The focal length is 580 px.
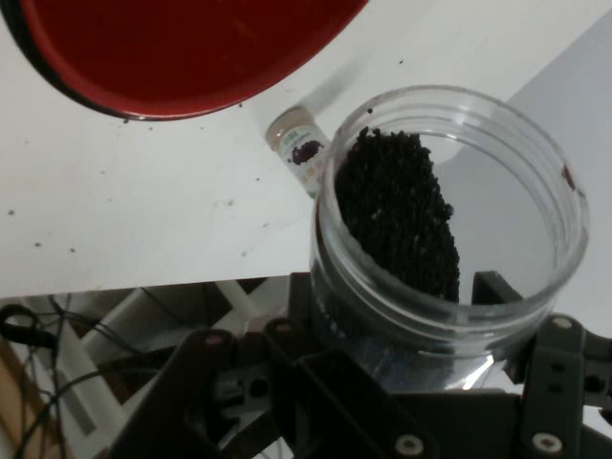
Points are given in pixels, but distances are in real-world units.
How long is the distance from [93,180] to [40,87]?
8.4 cm

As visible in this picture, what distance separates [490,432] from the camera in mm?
106

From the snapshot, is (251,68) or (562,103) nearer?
(251,68)

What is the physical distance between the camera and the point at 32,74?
23.8 centimetres

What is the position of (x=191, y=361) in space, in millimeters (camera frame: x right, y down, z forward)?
(-25, 29, 126)

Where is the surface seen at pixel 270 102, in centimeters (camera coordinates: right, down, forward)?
(-2.4, -8.2, 37.8)

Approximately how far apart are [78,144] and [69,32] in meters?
0.133

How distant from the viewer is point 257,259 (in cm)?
63.8

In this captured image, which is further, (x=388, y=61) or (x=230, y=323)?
(x=230, y=323)

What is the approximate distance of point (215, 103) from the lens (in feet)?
0.731

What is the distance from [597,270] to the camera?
0.789m

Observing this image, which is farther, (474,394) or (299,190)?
(299,190)

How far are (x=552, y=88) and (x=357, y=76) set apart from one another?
50.4 centimetres

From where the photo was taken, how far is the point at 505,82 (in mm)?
701

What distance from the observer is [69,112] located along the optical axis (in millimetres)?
269

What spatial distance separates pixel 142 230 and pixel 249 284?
969mm

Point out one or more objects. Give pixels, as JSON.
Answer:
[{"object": "granules", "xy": [397, 210]}]

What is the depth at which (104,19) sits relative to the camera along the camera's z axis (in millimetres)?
189
